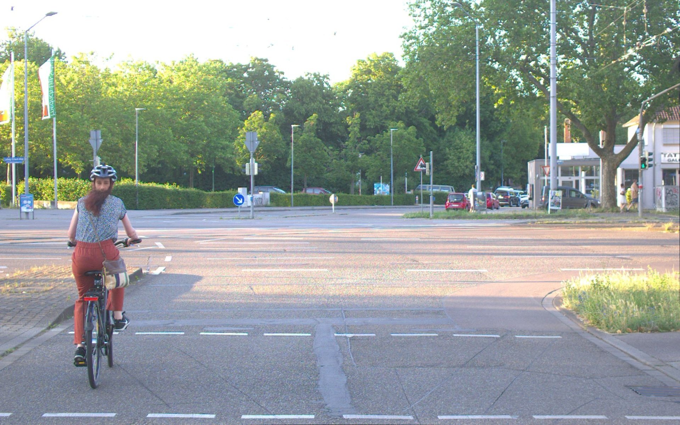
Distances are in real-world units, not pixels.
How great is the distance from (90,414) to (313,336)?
4667mm

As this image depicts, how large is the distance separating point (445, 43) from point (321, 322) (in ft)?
167

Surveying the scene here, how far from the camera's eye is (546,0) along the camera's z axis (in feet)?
206

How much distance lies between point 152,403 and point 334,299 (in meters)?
8.16

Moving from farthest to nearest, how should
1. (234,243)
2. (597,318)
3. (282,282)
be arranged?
(234,243), (282,282), (597,318)

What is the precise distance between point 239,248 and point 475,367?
1724 centimetres

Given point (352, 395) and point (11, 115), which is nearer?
point (352, 395)

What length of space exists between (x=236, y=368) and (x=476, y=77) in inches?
2117

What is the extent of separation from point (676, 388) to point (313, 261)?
46.4ft

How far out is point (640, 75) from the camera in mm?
60746

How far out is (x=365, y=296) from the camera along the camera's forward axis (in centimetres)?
1768

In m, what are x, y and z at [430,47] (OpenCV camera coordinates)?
(4.84, -8.33, 63.32)

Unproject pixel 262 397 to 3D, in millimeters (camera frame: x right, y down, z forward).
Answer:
(-580, 1452, 9365)

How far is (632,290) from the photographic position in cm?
1752

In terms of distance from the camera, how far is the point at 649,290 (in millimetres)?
17412

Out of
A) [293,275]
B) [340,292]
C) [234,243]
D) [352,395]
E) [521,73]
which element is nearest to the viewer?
[352,395]

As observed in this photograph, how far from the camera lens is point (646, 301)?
592 inches

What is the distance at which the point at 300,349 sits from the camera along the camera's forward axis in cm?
1211

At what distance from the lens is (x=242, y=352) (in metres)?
11.7

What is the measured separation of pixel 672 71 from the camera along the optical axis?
62575 millimetres

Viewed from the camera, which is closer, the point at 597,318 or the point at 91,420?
the point at 91,420

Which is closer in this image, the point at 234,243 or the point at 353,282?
the point at 353,282

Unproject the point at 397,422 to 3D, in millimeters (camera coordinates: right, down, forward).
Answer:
(422, 1489, 8493)
